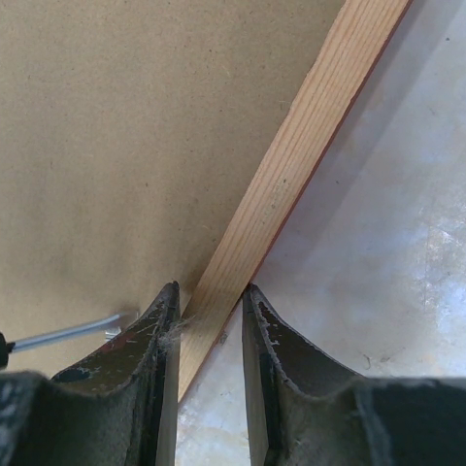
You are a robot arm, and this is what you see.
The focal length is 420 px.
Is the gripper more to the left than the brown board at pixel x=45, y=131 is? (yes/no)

no

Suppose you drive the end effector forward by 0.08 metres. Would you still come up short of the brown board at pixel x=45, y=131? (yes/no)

no

